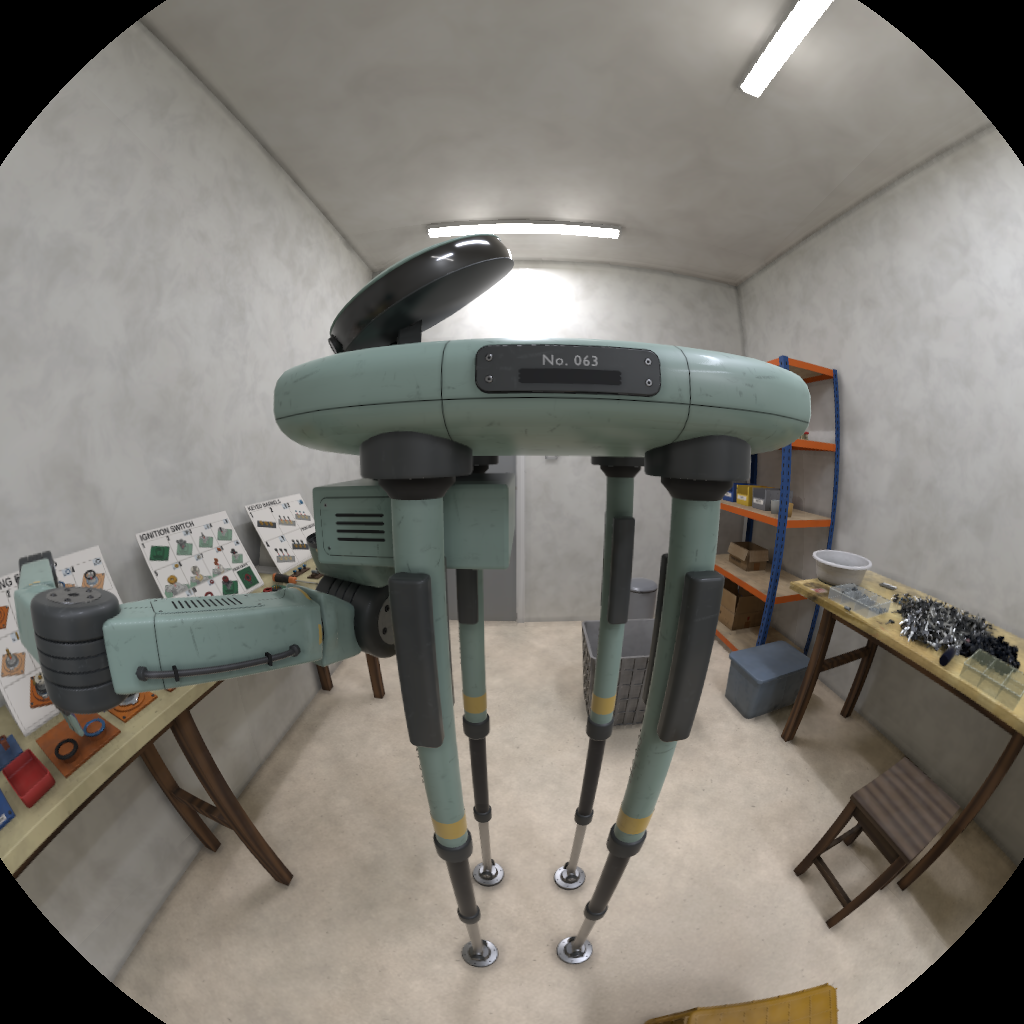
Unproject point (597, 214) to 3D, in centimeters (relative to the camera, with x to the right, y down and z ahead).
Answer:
(50.1, -174.2, 165.5)

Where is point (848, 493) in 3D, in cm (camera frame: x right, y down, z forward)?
(183.5, -10.1, 144.5)

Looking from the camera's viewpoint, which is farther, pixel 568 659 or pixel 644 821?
pixel 568 659

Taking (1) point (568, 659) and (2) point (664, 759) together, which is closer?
(2) point (664, 759)

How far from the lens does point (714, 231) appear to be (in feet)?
5.259

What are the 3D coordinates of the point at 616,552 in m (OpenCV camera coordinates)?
(0.155, 0.060, 0.534)

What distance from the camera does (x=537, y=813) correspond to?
3.407 ft

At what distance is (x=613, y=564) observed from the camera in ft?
1.772

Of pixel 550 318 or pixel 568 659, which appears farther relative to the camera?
pixel 550 318

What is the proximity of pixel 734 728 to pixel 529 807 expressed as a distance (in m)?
1.042

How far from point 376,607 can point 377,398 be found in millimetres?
273

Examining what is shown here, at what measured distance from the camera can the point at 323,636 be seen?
35.0 centimetres

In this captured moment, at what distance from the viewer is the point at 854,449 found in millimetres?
1377

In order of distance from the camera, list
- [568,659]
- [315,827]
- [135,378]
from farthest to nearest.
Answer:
1. [568,659]
2. [315,827]
3. [135,378]

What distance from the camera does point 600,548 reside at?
2.618 metres

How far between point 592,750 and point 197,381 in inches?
62.02

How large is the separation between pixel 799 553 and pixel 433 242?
3133 mm

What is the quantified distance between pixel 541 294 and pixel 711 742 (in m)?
2.881

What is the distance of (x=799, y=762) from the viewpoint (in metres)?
1.011

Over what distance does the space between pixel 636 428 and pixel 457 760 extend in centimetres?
36.7

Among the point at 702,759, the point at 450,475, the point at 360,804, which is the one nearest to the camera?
the point at 450,475

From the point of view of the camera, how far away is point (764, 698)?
1.360m

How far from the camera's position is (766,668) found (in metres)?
1.403
